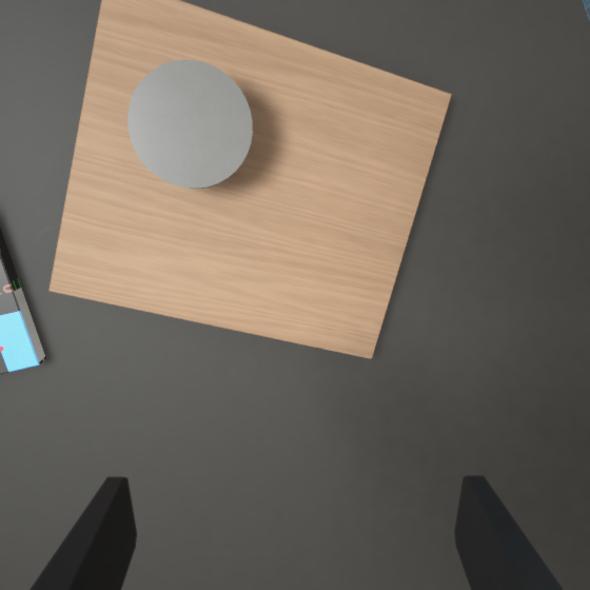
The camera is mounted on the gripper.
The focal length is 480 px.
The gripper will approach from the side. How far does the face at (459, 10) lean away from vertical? 90°
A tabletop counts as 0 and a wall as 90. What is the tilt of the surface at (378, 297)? 0°
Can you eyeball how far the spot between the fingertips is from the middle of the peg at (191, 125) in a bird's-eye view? 8.0 centimeters
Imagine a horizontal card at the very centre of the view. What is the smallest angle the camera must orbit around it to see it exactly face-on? 15°
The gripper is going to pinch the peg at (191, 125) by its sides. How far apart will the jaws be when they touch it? 4.2 centimeters
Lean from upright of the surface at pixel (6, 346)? 90°
